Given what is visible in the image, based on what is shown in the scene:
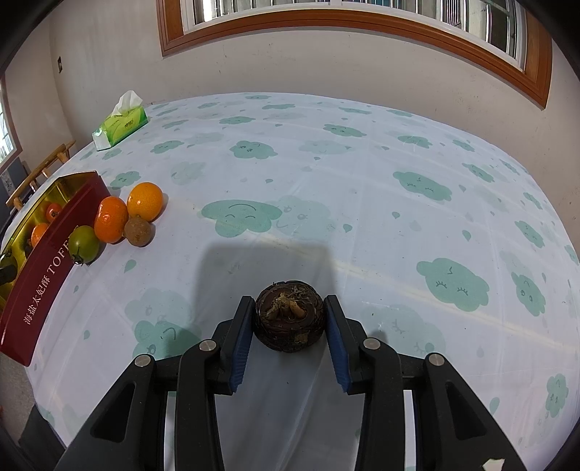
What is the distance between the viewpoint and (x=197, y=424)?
0.133ft

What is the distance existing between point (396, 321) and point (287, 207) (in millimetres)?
121

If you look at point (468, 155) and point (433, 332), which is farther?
point (468, 155)

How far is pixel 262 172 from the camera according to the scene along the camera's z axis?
0.219 meters

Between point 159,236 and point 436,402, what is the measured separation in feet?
0.674

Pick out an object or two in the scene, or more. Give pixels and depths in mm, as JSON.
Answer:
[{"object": "dried stem tuft", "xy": [285, 303], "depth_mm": 101}]

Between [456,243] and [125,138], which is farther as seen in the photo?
[125,138]

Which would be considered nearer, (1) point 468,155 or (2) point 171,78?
(1) point 468,155

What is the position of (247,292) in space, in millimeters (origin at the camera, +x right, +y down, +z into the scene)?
(-26, 28, 134)

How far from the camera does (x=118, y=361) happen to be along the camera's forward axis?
3.92 inches

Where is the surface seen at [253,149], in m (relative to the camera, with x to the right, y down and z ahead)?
(-0.044, -0.120, 0.255)

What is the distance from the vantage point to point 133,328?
0.379 ft

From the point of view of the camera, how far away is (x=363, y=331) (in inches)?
3.38

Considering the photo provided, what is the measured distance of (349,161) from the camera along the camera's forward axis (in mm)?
231

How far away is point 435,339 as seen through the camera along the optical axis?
0.352 ft

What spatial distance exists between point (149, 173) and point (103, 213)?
0.124 metres

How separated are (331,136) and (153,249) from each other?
26.0 centimetres

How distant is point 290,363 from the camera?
4.19 inches
